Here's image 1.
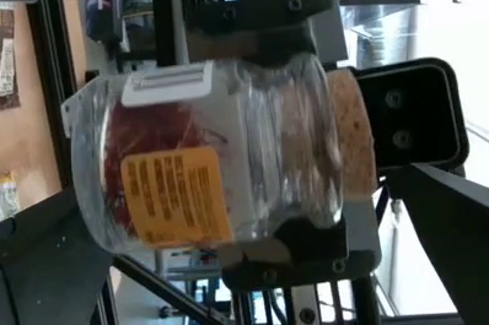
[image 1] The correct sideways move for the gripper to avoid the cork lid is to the left.
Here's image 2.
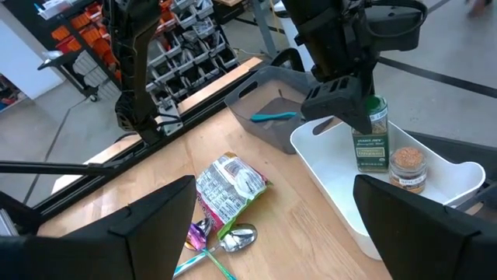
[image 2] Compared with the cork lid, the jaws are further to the left in the image.
